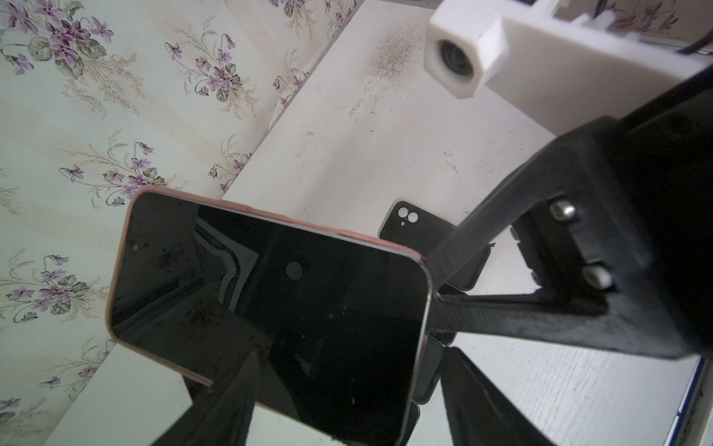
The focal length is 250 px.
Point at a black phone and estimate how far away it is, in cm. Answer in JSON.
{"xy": [234, 279], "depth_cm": 10.9}
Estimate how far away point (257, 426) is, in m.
0.37
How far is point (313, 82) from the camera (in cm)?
56.6
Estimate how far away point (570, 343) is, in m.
0.08
